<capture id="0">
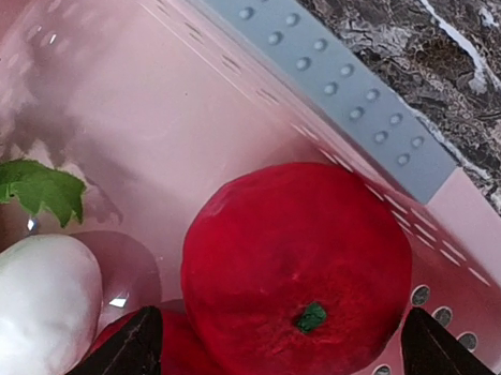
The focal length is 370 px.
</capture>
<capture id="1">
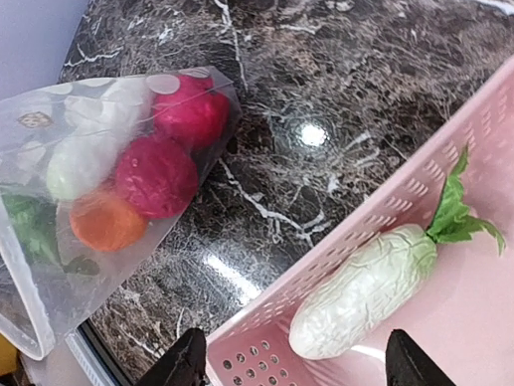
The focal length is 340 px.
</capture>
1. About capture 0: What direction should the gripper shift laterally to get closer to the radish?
Left
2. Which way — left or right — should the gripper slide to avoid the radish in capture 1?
Left
